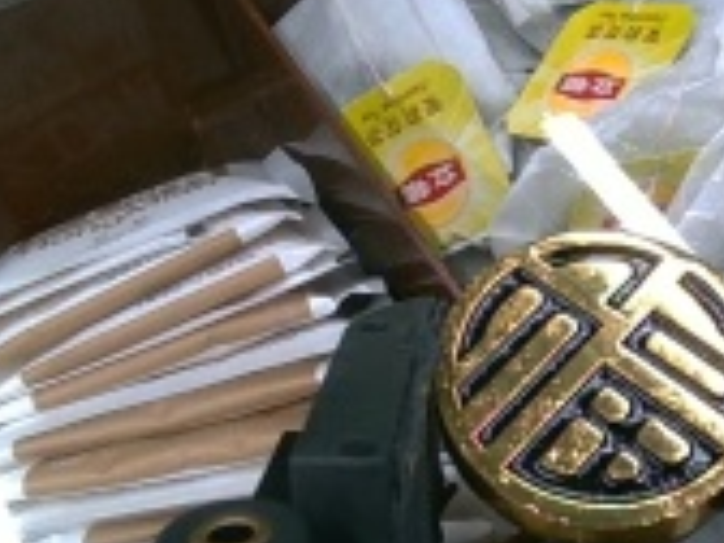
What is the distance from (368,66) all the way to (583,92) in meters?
0.042

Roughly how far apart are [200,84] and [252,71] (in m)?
0.011

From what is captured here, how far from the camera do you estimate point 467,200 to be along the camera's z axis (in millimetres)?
166

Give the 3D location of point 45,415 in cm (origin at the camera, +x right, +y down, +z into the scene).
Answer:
(-4.6, 2.1, 14.5)

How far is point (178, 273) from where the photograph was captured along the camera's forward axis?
6.25 inches

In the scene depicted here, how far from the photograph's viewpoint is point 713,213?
140 mm

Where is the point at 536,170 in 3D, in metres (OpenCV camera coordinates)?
(0.026, -0.015, 0.138)

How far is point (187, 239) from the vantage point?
6.37 inches

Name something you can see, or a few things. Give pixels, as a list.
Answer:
- round gold knob [601, 385]

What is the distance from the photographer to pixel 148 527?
12.1 cm

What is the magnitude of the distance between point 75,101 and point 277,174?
0.134 feet

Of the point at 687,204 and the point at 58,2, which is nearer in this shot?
the point at 687,204

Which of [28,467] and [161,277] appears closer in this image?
[28,467]

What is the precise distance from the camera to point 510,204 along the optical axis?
14.0cm

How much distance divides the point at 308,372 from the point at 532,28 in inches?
3.23

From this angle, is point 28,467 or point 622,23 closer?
point 28,467

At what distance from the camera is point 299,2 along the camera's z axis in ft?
0.627

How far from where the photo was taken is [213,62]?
0.195 metres
